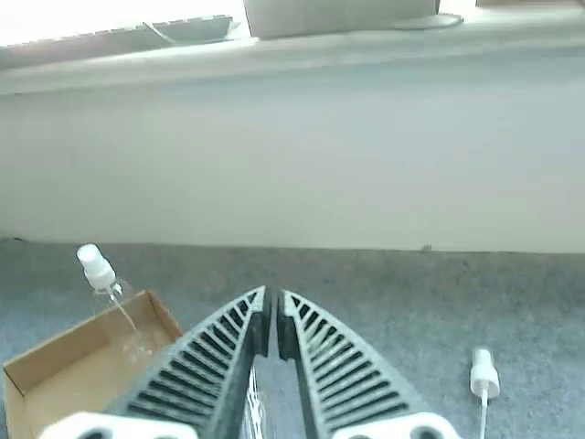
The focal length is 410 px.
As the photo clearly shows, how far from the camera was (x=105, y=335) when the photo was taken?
0.456 meters

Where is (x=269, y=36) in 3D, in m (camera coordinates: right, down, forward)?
(-0.033, -0.177, 0.398)

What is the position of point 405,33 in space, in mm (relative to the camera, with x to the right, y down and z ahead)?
(88, -160, 355)

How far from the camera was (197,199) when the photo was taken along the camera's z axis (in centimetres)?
55.7

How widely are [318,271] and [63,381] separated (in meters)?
0.297

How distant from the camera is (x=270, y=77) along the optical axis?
435 millimetres

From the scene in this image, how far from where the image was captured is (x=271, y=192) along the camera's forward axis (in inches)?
20.55

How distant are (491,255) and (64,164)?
1.884 ft

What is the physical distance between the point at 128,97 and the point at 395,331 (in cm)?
40.3

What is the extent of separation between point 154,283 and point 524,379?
0.429m

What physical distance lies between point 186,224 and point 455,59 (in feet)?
1.312

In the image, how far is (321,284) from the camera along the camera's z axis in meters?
0.489

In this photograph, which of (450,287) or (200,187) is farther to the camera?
(200,187)

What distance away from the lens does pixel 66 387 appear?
41.7 centimetres

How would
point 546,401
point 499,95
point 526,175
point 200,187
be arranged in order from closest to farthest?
point 546,401 → point 499,95 → point 526,175 → point 200,187

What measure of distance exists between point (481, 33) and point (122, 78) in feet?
1.204

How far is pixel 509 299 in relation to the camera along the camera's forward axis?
0.430 meters

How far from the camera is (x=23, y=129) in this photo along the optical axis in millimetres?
558

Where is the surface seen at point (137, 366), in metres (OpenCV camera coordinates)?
(-0.171, 0.151, 0.427)

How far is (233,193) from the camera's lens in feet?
1.762

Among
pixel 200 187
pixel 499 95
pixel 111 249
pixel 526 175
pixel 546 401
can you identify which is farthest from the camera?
pixel 111 249

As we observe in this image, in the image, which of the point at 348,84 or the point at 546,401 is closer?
the point at 546,401

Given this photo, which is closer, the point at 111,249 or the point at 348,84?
the point at 348,84
